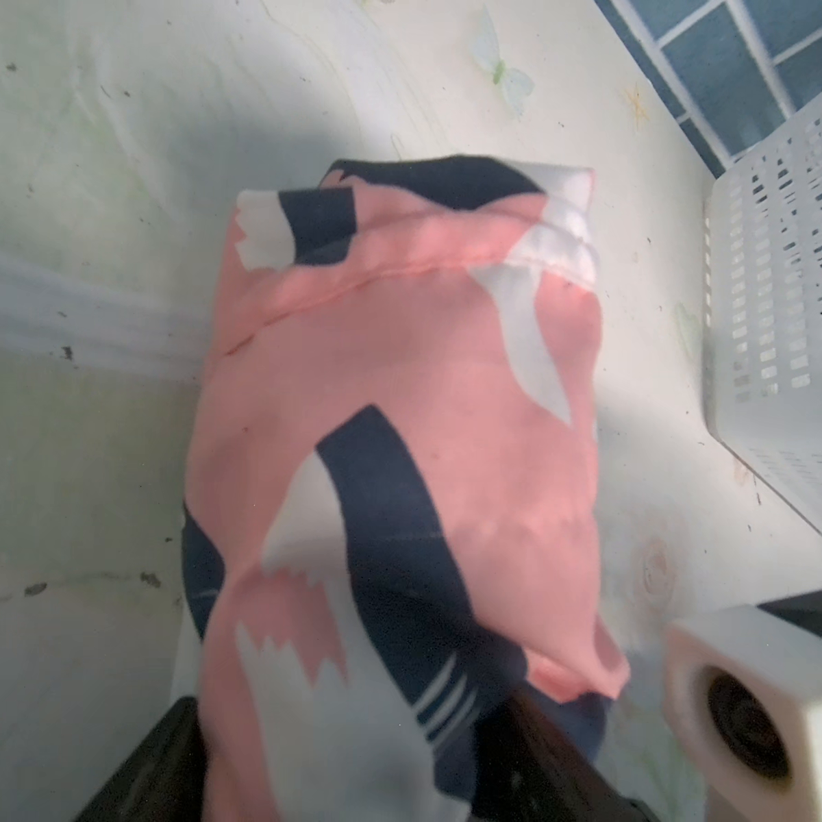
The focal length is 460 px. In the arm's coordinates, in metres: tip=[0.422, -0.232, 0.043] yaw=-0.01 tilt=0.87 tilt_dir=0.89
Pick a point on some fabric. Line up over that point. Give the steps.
Fabric: at (379, 323)
Where the gripper would land: (290, 657)
Gap right in the picture ≈ -0.017 m (as if seen from straight overhead; perspective puts the point's pixel right of the landing spot)
Gap up in the picture ≈ 0.061 m
Picture right, in the arm's axes = (cos(yaw), sin(yaw)) = (cos(-0.01), sin(-0.01)) = (1.000, -0.010)
Picture up, in the arm's axes = (-sin(yaw), cos(yaw)) = (0.010, 1.000)
Move = gap right × picture right + gap up × picture up = -0.017 × (1.000, -0.010) + 0.061 × (0.010, 1.000) = (-0.016, 0.061) m
New position = tip + move = (0.422, -0.232) + (-0.016, 0.061) = (0.406, -0.171) m
Length of the move = √((-0.016)² + 0.061²) = 0.063 m
Lined up before moving (within 0.02 m)? 0.063 ≥ 0.02, so no
